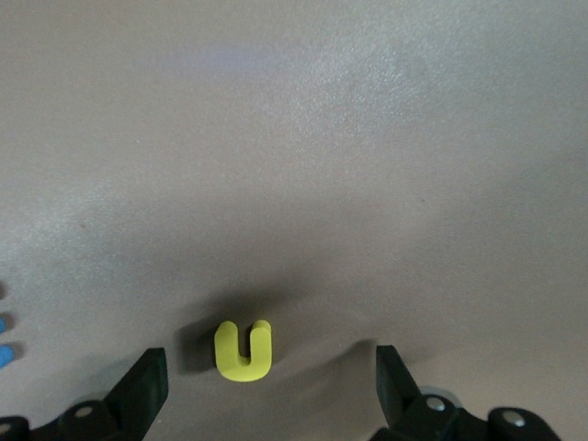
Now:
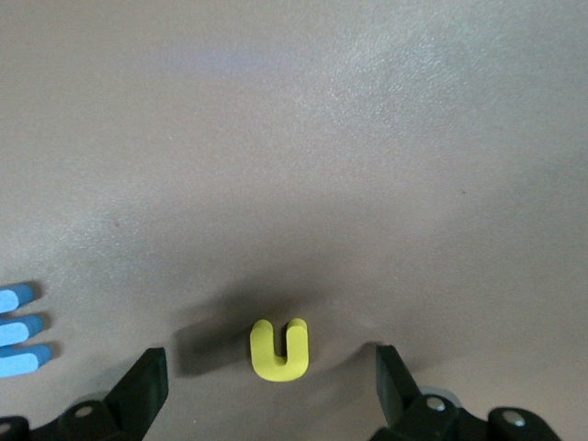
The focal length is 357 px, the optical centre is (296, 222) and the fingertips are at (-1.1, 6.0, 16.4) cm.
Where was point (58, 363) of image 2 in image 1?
[20, 364]
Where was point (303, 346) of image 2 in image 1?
[266, 347]
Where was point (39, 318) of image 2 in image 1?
[1, 319]
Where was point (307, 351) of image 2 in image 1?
[270, 352]
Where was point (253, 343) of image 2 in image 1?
[218, 345]
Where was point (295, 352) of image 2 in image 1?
[258, 353]
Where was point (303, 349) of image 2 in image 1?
[266, 350]
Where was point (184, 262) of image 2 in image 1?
[150, 264]
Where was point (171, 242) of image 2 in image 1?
[137, 244]
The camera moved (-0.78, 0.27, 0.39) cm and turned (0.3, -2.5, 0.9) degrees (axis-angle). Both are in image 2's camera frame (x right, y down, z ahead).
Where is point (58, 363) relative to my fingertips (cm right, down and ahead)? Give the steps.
Match in image 1: (20, 364)
Lens distortion: small
Without the rotation = (20, 364) rotated by (-0.3, 2.5, -0.9) degrees = (46, 366)
Disparity in x = 46 - 58 = -12 px
Pixels from centre = 46 - 296 = -250 px
Depth = (focal length * move right - pixels from centre * move ahead) / disparity = (357 * (-0.78) - (-250) * 0.39) / (-12) = (-278.46 - (-97.5)) / (-12) = -180.96 / (-12) = 15.1 cm
Right of the camera = (x - centre x) * depth / focal length = (58 - 296) * 15.1 / 357 = -10.1 cm
Down from the camera = (y - centre y) * depth / focal length = (363 - 222) * 15.1 / 357 = 6.0 cm
Offset = (right, down, depth) - fingertips = (-10.1, 6.0, 15.1) - (-1.1, 6.0, 16.4) = (-9.0, 0.0, -1.3) cm
Would closing now pinch that exact spot? no
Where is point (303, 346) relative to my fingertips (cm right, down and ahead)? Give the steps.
Match in image 1: (266, 347)
Lens distortion: small
Without the rotation = (266, 347) rotated by (-0.3, 2.5, -0.9) degrees = (284, 349)
Disparity in x = 284 - 303 = -19 px
Pixels from centre = 284 - 296 = -12 px
Depth = (focal length * move right - pixels from centre * move ahead) / disparity = (357 * (-0.78) - (-12) * 0.39) / (-19) = (-278.46 - (-4.68)) / (-19) = -273.78 / (-19) = 14.4 cm
Right of the camera = (x - centre x) * depth / focal length = (303 - 296) * 14.4 / 357 = 0.3 cm
Down from the camera = (y - centre y) * depth / focal length = (346 - 222) * 14.4 / 357 = 5.0 cm
Offset = (right, down, depth) - fingertips = (0.3, 5.0, 14.4) - (-1.1, 6.0, 16.4) = (1.4, -1.0, -2.0) cm
Would closing now pinch that exact spot? maybe
